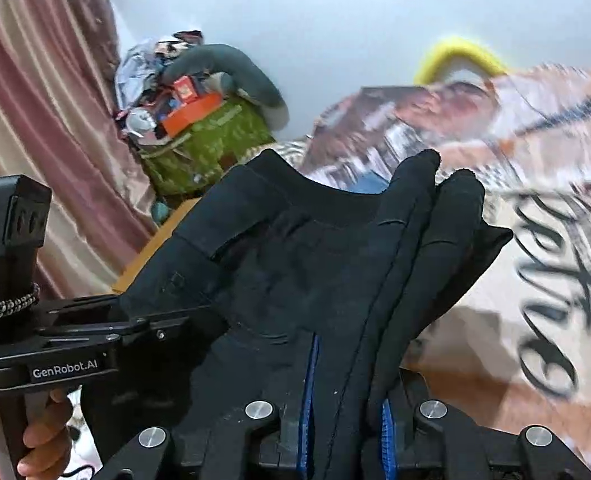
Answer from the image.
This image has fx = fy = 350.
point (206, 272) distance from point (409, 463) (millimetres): 171
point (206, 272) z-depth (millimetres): 209
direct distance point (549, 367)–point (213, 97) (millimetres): 1599
